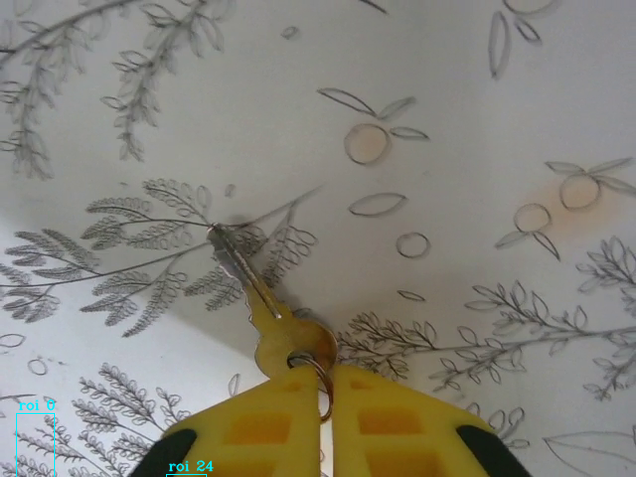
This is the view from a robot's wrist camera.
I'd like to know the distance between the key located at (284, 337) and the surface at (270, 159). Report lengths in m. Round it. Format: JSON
{"estimate_m": 0.04}
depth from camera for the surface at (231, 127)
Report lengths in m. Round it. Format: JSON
{"estimate_m": 0.08}
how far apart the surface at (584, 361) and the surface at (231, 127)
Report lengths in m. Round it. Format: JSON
{"estimate_m": 0.09}
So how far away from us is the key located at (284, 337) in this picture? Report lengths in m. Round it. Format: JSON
{"estimate_m": 0.09}
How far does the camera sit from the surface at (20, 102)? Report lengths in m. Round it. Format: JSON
{"estimate_m": 0.09}
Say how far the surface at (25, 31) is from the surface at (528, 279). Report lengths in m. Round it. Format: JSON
{"estimate_m": 0.12}
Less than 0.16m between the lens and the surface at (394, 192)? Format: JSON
{"estimate": true}
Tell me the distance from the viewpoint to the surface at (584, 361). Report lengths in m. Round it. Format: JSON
{"estimate_m": 0.08}
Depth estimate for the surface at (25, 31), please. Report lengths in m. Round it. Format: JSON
{"estimate_m": 0.09}
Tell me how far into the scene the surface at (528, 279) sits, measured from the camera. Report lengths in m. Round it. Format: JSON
{"estimate_m": 0.08}
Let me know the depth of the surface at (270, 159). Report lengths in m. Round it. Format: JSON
{"estimate_m": 0.08}
